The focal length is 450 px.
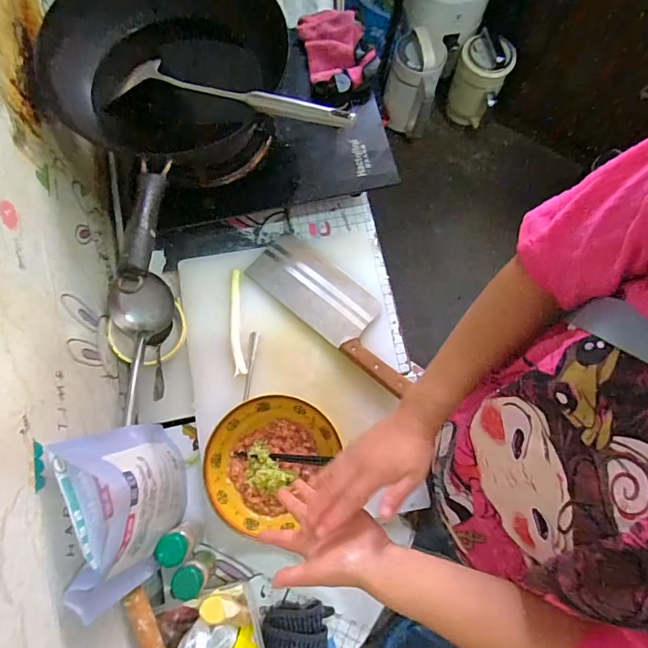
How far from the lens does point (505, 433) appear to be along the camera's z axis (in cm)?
39.8

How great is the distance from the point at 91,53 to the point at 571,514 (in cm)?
88.9

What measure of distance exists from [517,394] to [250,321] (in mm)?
428

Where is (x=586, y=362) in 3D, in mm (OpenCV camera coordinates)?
(183, 27, 317)

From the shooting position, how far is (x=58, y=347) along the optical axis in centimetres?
50.1

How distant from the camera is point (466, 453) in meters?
0.465

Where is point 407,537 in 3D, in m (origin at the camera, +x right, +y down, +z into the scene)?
(0.119, 0.305, 0.637)

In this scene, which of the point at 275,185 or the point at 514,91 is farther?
the point at 514,91

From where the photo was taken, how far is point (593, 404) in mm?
300

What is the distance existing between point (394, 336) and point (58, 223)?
1.649 feet

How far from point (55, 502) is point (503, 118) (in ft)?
5.101

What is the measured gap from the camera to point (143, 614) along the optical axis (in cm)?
52.5

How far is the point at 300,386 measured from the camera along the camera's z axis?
2.250ft

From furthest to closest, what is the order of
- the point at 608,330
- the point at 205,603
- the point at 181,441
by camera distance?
the point at 181,441
the point at 205,603
the point at 608,330

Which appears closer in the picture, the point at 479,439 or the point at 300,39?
the point at 479,439

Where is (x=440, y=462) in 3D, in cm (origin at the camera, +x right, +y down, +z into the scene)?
(13.8, 16.4, 53.1)

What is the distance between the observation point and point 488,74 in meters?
1.363

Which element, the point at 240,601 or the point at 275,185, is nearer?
the point at 240,601

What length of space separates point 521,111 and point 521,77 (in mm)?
96

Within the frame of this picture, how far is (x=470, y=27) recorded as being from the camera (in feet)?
4.326

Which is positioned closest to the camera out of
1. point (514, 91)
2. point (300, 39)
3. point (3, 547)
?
point (3, 547)

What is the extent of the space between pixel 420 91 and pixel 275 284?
1.008 m

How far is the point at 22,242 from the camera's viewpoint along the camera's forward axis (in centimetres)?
46.9
